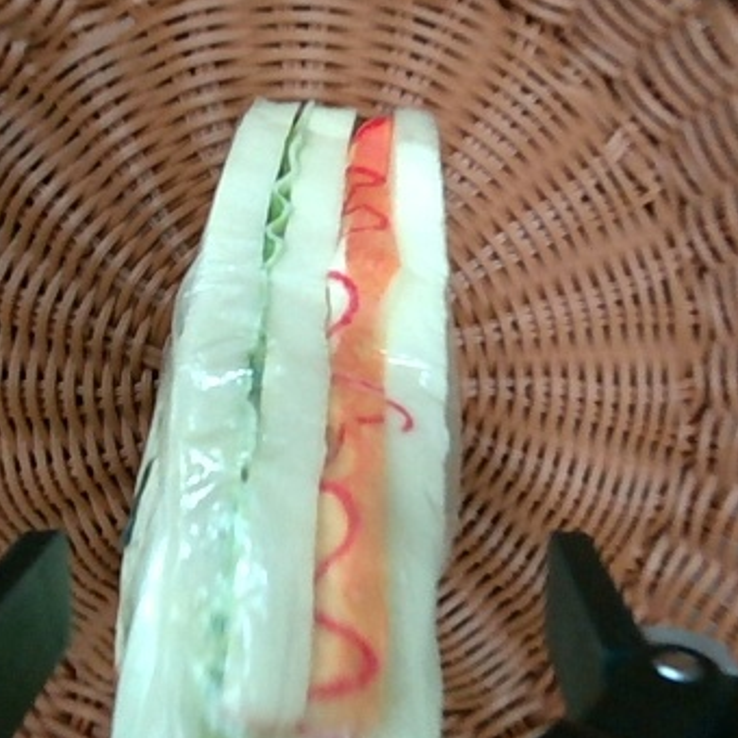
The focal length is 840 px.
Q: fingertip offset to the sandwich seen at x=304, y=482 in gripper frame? Move the gripper 0.0 centimeters left, 2.1 centimeters up and 1.7 centimeters back.
